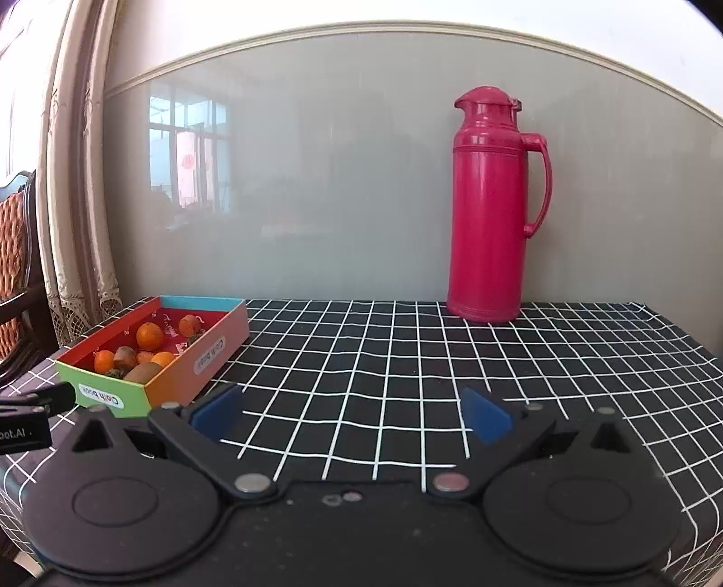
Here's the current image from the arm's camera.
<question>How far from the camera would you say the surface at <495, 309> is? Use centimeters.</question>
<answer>I'd say 50.5 cm.</answer>
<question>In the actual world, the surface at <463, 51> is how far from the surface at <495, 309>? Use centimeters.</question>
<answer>It comes to 48.4 cm.</answer>
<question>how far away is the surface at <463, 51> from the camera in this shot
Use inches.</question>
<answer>About 18.5 in.</answer>
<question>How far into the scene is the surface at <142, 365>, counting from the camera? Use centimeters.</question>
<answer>Its depth is about 30.3 cm.</answer>
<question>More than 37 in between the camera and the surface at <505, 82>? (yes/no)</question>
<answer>No</answer>
